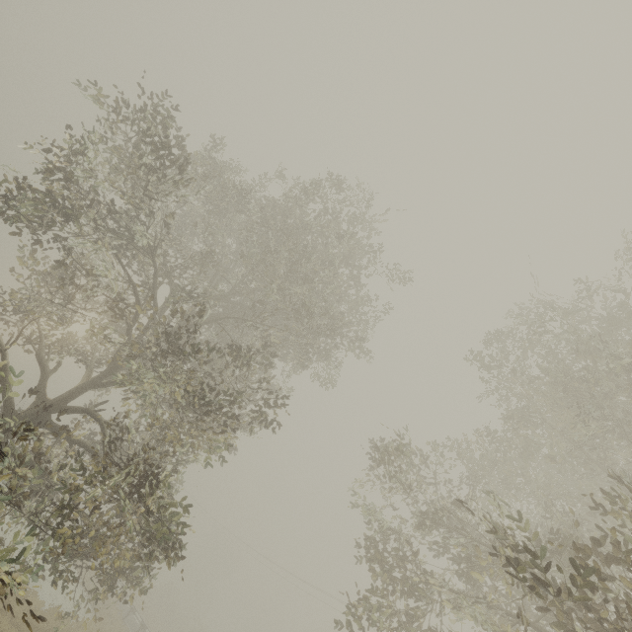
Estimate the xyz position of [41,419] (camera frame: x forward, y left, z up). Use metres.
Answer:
(8.91, 7.72, -2.91)

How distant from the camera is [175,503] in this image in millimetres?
6469

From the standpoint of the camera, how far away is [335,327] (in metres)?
12.1

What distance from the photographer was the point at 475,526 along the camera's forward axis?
10961 millimetres

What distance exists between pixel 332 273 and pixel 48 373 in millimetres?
9325

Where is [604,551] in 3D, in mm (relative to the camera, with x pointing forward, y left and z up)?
(8352, -7634, -6225)

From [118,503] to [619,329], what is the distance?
15234 mm

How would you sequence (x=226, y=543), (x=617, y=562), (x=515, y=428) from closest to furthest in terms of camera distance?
(x=617, y=562)
(x=515, y=428)
(x=226, y=543)

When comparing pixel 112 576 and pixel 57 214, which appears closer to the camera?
pixel 57 214

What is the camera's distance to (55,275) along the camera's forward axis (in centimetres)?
1203

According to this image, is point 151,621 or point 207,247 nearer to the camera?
point 207,247

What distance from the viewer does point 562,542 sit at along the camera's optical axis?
680 centimetres

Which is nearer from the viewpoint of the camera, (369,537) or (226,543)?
(369,537)

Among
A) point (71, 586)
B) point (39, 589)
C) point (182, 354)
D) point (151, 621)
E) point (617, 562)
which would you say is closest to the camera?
point (617, 562)

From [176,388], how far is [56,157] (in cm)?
609

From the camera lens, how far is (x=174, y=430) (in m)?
6.96

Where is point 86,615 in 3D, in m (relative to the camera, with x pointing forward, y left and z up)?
(18.61, 13.52, -17.65)

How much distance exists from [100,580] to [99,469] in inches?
252

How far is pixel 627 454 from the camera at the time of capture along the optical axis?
10266 millimetres
